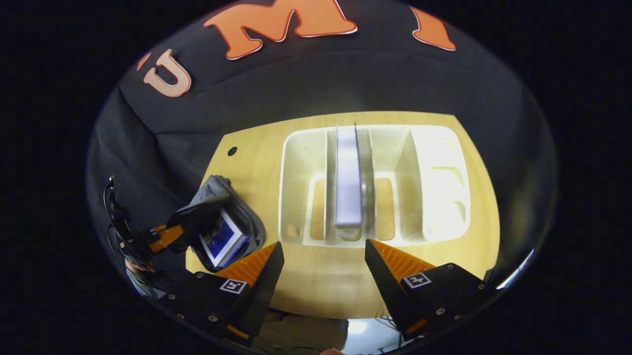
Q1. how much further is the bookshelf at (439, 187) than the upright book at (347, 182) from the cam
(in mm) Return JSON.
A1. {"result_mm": 35}

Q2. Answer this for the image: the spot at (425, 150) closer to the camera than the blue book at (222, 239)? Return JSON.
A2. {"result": true}

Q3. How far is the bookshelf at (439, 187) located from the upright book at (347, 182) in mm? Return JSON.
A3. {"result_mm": 174}

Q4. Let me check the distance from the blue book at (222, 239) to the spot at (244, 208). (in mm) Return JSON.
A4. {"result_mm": 131}

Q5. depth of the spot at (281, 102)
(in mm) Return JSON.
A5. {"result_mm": 506}

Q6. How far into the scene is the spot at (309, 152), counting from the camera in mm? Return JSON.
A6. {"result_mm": 351}

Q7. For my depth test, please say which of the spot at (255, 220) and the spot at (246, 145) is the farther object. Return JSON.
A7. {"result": "spot at (246, 145)"}

